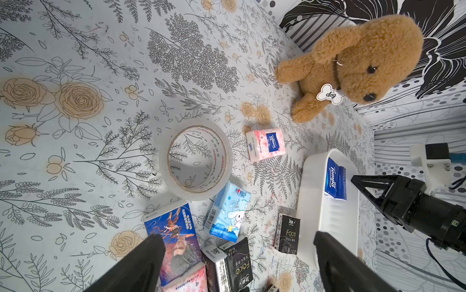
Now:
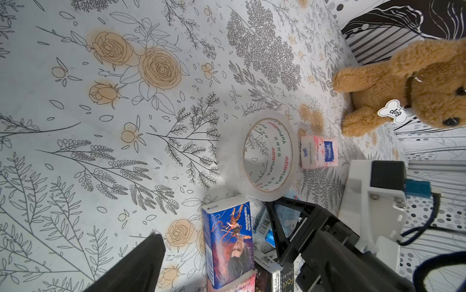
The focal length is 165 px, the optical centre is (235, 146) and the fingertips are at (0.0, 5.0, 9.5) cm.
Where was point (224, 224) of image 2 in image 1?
[161, 229]
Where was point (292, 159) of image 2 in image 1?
[226, 157]
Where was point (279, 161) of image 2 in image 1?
[218, 161]
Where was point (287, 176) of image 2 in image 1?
[222, 174]
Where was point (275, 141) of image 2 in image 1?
[213, 143]
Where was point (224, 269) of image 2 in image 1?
[168, 268]
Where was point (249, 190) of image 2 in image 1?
[184, 194]
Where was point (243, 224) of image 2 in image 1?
[183, 225]
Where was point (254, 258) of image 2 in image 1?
[204, 252]
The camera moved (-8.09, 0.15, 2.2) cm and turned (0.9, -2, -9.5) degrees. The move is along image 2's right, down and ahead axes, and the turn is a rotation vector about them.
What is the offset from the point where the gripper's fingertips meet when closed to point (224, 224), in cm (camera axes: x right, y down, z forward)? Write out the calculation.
Match in image 1: (161, 229)
Lens distortion: small
With the camera's turn undone = (161, 229) rotated by (-0.9, 2, 9.5) degrees = (155, 218)
Disparity in x = 155 - 224 = -69 px
Pixels from centre = 155 - 235 = -80 px
Depth = (focal length × move right - pixels from centre × move ahead) / disparity = (165 × (-8.09) - (-80) × 2.2) / (-69) = (-1334.85 - (-176)) / (-69) = -1158.85 / (-69) = 16.8 cm
Right of the camera ≈ -1.2 cm
Down from the camera ≈ 7.4 cm
From the fingertips = (right, down, depth) - fingertips = (-1.2, 7.4, 16.8) - (0.0, 5.0, 9.5) = (-1.2, 2.4, 7.3) cm
If I closed now, would that point be between the fingertips? no
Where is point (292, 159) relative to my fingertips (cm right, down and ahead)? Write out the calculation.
Match in image 1: (226, 157)
Lens distortion: small
With the camera's turn undone = (226, 157) rotated by (-0.9, 2, 9.5) degrees = (230, 158)
Disparity in x = 230 - 292 = -62 px
Pixels from centre = 230 - 235 = -5 px
Depth = (focal length × move right - pixels from centre × move ahead) / disparity = (165 × (-8.09) - (-5) × 2.2) / (-62) = (-1334.85 - (-11)) / (-62) = -1323.85 / (-62) = 21.4 cm
Right of the camera ≈ 7.4 cm
Down from the camera ≈ 1.5 cm
From the fingertips = (right, down, depth) - fingertips = (7.4, 1.5, 21.4) - (0.0, 5.0, 9.5) = (7.4, -3.5, 11.9) cm
If I closed now, would that point be between the fingertips? no
